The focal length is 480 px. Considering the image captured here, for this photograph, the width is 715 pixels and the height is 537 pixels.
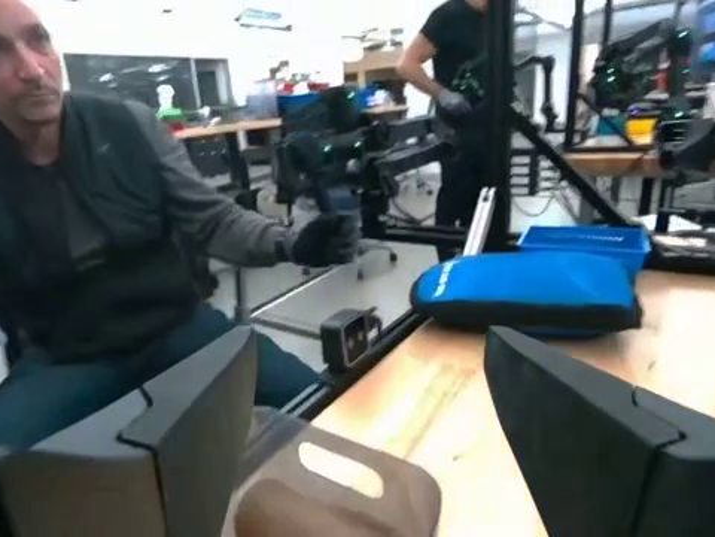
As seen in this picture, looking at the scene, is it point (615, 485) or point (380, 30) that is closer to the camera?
point (615, 485)

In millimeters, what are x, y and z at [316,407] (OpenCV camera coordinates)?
(-37, 125, 433)

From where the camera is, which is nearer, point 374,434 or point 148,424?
point 148,424

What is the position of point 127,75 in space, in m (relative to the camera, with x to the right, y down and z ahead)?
(-2.270, -1.902, 4.609)

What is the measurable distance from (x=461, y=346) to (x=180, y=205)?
19.80 inches

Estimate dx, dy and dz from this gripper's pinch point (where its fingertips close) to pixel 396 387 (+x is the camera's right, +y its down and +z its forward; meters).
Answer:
(0.032, 0.093, 0.348)

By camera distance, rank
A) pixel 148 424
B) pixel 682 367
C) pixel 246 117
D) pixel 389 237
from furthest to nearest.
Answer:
pixel 246 117 → pixel 389 237 → pixel 682 367 → pixel 148 424

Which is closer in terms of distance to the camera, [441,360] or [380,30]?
[441,360]

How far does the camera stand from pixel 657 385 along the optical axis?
43.5 centimetres

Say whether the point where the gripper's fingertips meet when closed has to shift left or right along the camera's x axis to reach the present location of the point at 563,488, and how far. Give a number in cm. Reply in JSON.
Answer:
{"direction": "right", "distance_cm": 2.9}

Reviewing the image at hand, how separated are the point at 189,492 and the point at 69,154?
747 millimetres

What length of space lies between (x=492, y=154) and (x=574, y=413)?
74.4 centimetres

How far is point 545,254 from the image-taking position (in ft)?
1.953

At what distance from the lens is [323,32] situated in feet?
17.208

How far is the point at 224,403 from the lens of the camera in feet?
0.262

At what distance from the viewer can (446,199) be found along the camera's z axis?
2.624 metres

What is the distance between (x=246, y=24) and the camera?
502.0 centimetres

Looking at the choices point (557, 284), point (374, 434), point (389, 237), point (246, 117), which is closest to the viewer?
point (374, 434)

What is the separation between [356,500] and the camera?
10.18 inches

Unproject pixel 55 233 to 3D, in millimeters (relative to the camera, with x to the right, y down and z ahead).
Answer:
(-434, -50, 668)

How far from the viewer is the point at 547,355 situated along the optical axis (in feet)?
0.294

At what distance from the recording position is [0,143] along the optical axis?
0.634m

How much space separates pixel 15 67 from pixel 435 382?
62.1 cm

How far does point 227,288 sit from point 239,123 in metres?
1.420

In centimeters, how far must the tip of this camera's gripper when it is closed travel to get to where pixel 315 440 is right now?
18.0

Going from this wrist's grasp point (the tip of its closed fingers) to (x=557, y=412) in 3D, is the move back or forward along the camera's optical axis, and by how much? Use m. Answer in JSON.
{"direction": "back", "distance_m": 0.029}

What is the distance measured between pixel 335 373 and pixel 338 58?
5476 mm
